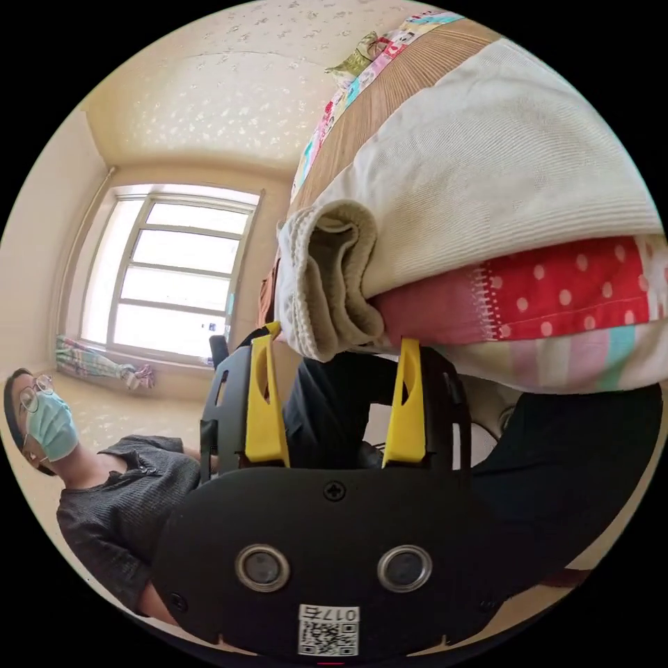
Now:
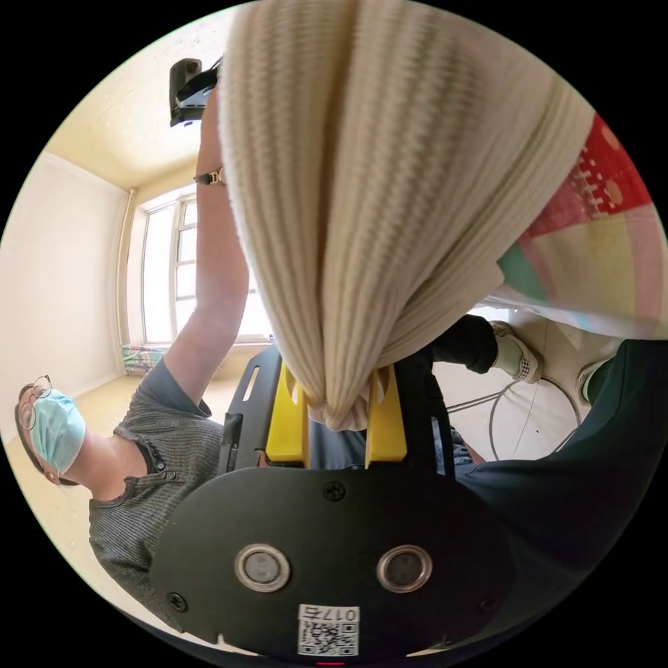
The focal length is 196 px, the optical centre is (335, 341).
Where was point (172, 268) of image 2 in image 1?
[124, 266]
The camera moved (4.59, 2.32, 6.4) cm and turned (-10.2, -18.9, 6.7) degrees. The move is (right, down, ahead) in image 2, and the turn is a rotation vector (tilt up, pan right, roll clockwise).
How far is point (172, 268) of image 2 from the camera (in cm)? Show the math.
Match in image 1: (124, 266)
Lens distortion: too large to triangulate
Estimated depth: about 201.6 cm
